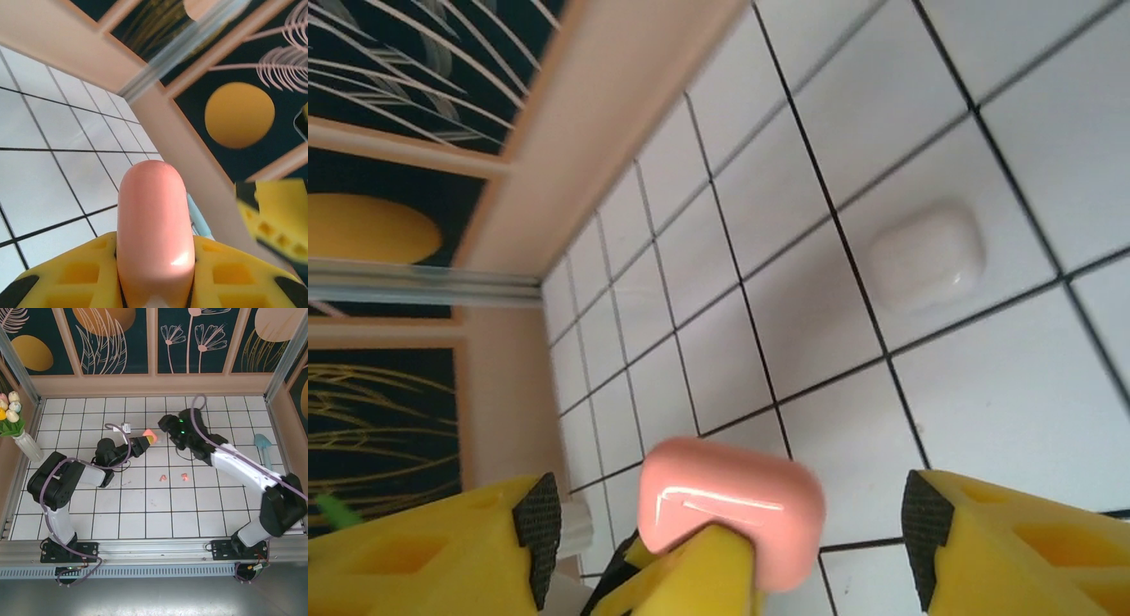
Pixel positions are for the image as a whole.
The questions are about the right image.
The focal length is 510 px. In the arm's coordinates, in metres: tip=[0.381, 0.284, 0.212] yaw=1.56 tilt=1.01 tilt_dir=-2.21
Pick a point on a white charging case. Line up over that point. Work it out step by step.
White charging case: at (927, 256)
Spot straight below the gripper: (1102, 403)
Gap right in the image ≈ -0.067 m
Gap up in the image ≈ 0.071 m
Image right, in the arm's axes = (cos(yaw), sin(yaw)) = (cos(1.56), sin(1.56)) = (0.011, 1.000)
Image up, in the arm's axes = (-sin(yaw), cos(yaw)) = (-1.000, 0.011)
Move = gap right × image right + gap up × image up = -0.067 × (0.011, 1.000) + 0.071 × (-1.000, 0.011) = (-0.072, -0.066) m
Target = tip + move = (0.381, 0.284) + (-0.072, -0.066) = (0.309, 0.218) m
Distance to move = √((-0.072)² + (-0.066)²) = 0.098 m
Lined up before moving (within 0.02 m)? 0.098 ≥ 0.02, so no
